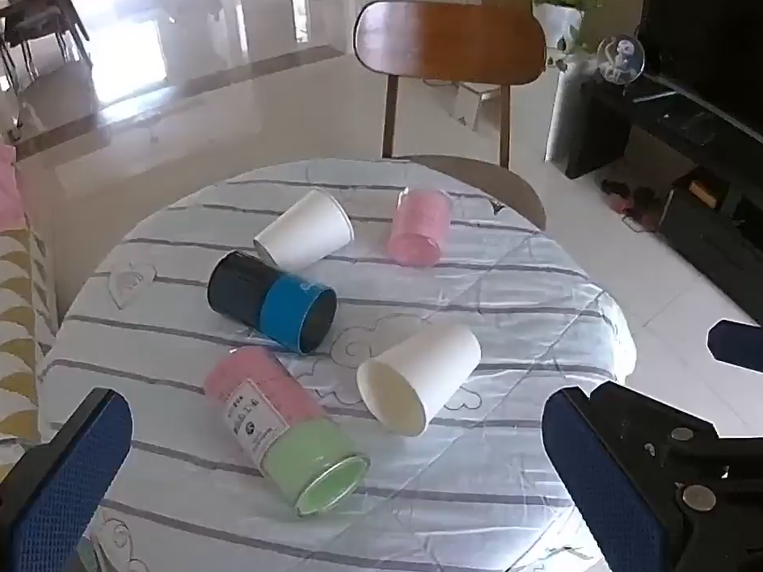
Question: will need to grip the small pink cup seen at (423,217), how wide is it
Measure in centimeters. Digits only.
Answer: 6

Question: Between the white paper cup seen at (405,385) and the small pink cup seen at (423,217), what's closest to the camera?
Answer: white paper cup

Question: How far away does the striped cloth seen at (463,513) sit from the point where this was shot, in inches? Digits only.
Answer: 13

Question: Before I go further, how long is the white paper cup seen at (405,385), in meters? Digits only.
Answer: 0.10

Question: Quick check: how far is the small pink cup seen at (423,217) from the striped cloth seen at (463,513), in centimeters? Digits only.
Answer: 29

